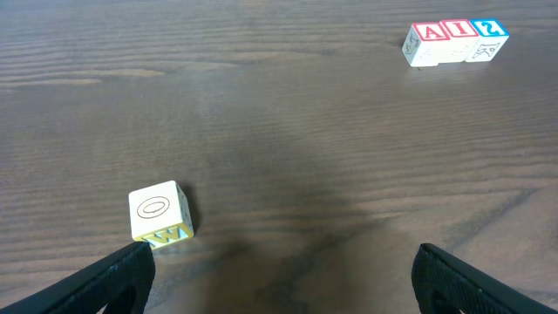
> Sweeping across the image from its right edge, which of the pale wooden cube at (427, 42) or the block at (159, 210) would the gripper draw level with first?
the pale wooden cube
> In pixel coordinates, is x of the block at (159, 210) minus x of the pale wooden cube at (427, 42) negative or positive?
negative
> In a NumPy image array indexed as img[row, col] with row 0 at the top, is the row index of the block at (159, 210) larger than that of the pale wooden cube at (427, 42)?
yes
